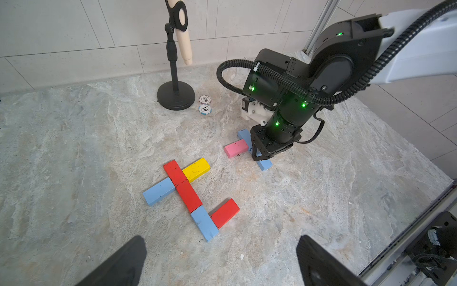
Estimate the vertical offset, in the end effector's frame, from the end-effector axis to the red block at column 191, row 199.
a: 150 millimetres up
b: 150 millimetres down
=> b
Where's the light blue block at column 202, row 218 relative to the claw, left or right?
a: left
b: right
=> a
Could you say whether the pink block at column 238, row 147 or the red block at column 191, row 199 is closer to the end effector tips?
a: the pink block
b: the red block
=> b
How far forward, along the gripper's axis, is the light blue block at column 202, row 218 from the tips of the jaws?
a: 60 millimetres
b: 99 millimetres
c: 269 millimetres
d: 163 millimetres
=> d
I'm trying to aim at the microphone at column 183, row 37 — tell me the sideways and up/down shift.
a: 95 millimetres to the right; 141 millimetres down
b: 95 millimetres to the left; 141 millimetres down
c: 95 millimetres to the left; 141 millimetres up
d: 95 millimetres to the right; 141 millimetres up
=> c
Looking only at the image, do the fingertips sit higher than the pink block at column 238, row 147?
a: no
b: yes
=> a
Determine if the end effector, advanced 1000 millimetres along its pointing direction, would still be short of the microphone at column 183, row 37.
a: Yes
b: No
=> b
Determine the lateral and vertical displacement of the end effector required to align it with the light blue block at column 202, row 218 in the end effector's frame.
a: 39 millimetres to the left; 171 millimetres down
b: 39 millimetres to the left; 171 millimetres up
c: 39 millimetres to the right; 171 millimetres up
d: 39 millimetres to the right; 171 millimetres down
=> a
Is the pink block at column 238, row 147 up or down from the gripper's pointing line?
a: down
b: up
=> a
